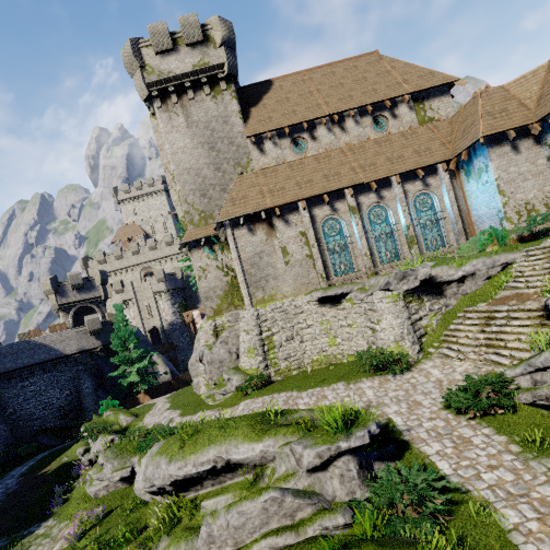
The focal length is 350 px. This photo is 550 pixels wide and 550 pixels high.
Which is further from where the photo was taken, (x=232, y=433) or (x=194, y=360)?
(x=194, y=360)

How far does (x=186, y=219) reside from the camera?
25217 millimetres

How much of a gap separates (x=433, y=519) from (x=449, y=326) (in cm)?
1157

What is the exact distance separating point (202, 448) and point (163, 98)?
79.4 ft

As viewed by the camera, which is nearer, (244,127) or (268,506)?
(268,506)

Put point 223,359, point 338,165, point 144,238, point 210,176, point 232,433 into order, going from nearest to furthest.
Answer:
point 232,433, point 223,359, point 338,165, point 210,176, point 144,238

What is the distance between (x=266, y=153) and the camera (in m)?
25.8

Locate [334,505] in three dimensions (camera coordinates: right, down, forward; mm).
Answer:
(1366, 5396, 7796)

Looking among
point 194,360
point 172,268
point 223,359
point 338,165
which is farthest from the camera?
point 172,268

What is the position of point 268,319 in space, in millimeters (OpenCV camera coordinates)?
(-447, 2811, 21259)

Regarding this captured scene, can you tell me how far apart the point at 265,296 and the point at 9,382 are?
29.0 metres

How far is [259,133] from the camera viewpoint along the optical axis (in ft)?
83.1

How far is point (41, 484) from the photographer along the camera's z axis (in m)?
21.7

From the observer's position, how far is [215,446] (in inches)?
411

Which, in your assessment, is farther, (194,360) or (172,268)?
(172,268)

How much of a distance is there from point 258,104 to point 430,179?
1374 centimetres

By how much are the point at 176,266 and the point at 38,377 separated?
29.8m

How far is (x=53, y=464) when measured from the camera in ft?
83.0

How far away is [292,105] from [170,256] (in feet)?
131

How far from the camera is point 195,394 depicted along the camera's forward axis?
2520 cm

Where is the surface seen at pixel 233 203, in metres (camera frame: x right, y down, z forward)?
(-2.68, -4.40, 22.47)

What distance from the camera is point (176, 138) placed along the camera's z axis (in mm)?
25624

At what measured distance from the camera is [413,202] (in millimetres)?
22925
